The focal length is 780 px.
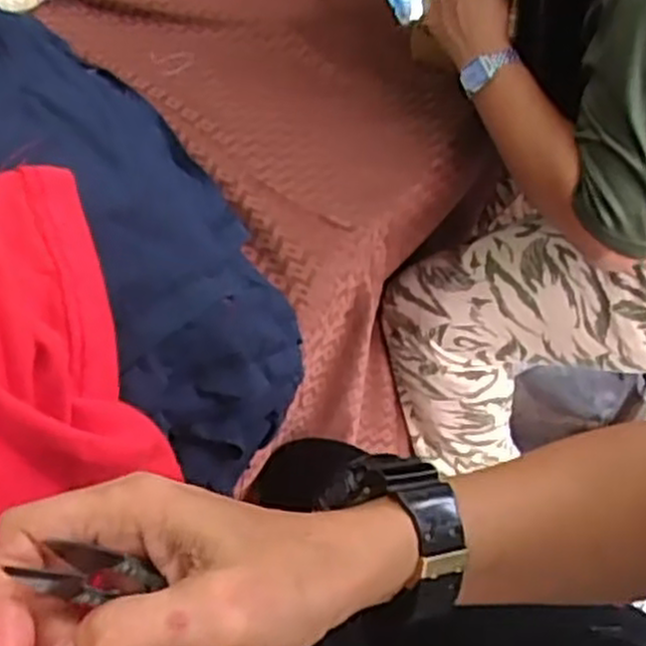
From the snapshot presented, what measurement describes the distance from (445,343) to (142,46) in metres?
0.487

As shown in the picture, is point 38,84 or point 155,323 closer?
point 155,323

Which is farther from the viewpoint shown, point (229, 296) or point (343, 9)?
point (343, 9)

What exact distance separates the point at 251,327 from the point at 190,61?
512 millimetres

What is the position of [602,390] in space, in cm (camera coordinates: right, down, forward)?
(43.3, 10.1, 125.5)

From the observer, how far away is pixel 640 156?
0.650 meters

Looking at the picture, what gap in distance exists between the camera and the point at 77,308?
0.350 m

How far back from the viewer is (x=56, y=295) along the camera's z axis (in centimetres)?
34.5

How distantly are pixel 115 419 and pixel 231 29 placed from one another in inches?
26.48

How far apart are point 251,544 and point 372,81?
2.254 feet

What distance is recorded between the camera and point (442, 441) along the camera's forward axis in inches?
41.83

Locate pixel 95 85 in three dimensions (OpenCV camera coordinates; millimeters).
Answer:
(-158, -166, 520)

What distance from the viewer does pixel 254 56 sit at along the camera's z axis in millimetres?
894

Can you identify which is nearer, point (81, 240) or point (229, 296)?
point (81, 240)

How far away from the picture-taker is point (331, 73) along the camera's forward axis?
86.0 centimetres

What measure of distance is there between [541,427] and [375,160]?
719 millimetres

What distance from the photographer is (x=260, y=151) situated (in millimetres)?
776

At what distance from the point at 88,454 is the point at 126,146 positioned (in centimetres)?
24.2

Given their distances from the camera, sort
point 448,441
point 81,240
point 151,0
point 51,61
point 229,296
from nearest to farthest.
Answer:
1. point 81,240
2. point 229,296
3. point 51,61
4. point 151,0
5. point 448,441

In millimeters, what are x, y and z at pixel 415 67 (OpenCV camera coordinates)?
(105, -296, 882)

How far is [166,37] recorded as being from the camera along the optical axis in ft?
2.880

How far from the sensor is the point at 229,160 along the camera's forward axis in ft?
2.416

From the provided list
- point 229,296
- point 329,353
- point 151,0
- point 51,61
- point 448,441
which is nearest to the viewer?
point 229,296
